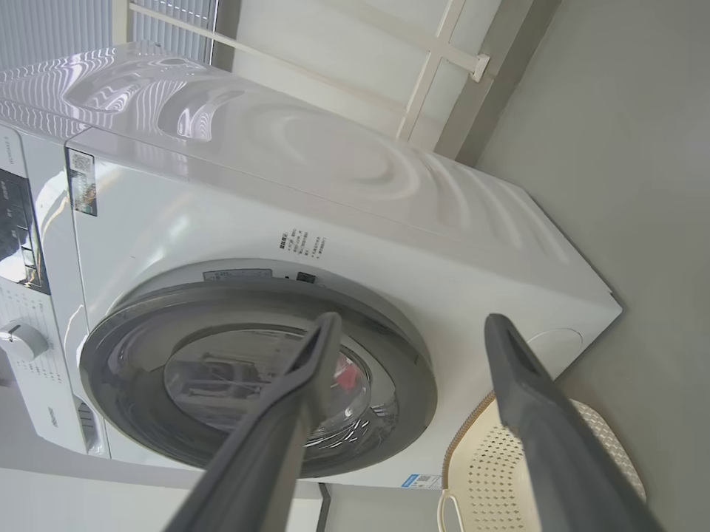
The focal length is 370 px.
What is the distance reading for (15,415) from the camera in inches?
61.76

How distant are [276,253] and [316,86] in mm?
853

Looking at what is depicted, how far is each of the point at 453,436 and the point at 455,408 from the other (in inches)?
3.57

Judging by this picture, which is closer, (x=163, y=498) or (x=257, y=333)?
(x=257, y=333)

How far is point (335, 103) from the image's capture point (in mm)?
1112

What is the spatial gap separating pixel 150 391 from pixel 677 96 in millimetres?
866

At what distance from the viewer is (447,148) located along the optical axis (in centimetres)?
111.4

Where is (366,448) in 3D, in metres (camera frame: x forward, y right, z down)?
(0.596, 0.019, 0.303)

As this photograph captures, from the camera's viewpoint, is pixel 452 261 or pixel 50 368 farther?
pixel 50 368

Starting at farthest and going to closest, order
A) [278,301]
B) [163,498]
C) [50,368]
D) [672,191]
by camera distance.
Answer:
[163,498] → [50,368] → [672,191] → [278,301]

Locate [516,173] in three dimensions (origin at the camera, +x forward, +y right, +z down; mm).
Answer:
(858, 402, -232)

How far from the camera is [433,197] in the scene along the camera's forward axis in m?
0.534

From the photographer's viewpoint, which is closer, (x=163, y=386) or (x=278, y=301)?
(x=278, y=301)

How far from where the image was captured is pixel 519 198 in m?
0.676

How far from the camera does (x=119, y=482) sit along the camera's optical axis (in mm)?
1418

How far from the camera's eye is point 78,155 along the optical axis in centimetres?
35.5

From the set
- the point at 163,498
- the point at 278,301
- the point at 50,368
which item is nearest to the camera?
the point at 278,301

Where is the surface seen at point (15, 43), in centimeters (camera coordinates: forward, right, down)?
(100.2, -90.0, -59.2)

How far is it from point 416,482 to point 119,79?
873 millimetres

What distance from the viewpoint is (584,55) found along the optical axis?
2.295ft

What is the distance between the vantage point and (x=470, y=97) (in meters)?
1.043

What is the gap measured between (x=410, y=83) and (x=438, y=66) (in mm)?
98

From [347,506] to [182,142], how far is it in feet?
4.787
